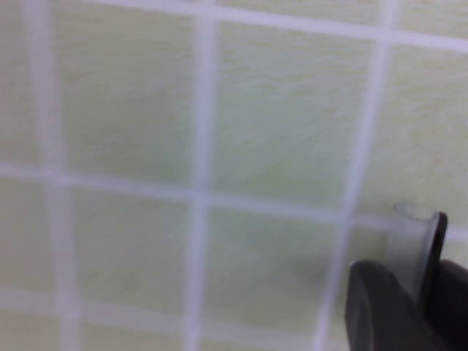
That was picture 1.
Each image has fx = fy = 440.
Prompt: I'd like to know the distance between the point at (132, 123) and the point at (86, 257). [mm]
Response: approximately 54 millimeters

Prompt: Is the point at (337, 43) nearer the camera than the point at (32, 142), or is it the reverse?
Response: the point at (337, 43)

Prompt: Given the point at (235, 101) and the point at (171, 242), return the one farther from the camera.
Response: the point at (171, 242)

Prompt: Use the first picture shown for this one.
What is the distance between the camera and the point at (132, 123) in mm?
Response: approximately 134 millimeters

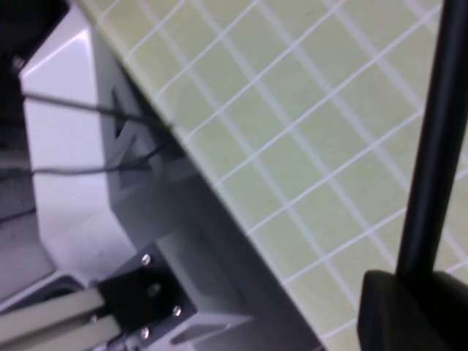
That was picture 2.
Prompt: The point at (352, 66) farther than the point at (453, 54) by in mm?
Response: approximately 223 millimeters

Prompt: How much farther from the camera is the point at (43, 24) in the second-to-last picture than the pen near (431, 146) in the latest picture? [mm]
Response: 24 millimeters

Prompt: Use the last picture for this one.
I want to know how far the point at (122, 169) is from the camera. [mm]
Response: approximately 585 millimeters

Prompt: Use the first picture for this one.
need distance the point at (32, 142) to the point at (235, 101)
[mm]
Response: approximately 67 millimeters

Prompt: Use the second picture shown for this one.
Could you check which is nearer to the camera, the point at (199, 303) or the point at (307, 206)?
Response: the point at (307, 206)

